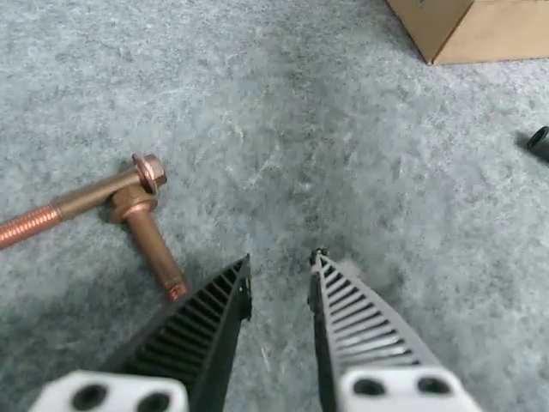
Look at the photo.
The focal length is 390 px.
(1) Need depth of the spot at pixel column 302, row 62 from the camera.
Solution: About 9.7 in.
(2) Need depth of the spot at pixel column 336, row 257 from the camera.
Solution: About 7.2 in.
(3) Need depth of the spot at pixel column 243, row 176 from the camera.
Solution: About 7.7 in.
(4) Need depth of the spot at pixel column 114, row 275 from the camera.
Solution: About 6.3 in.
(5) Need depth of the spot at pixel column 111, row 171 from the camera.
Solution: About 7.2 in.
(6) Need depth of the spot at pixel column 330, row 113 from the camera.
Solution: About 9.0 in.
